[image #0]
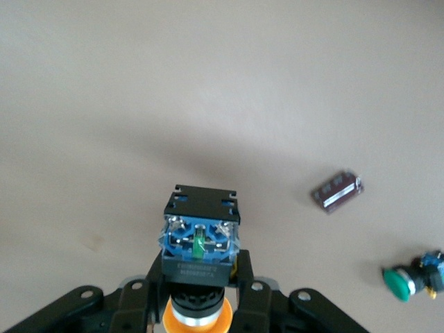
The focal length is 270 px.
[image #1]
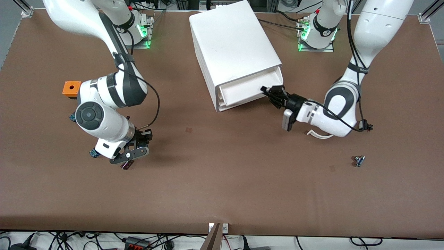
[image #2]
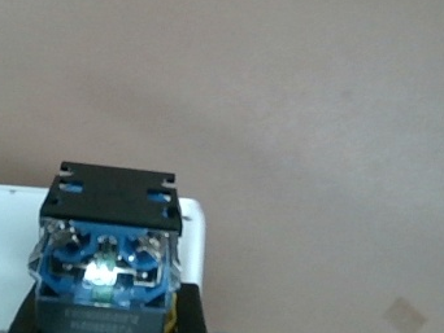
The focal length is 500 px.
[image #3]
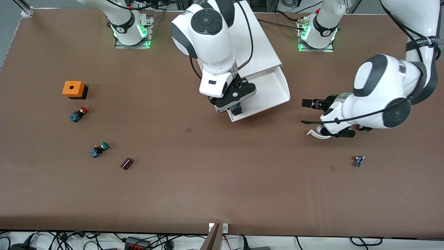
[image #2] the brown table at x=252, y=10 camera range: 46cm
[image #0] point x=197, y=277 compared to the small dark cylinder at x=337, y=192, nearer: Point x=197, y=277
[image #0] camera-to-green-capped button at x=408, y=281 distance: 32cm
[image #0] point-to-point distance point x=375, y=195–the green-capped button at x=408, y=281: 11cm
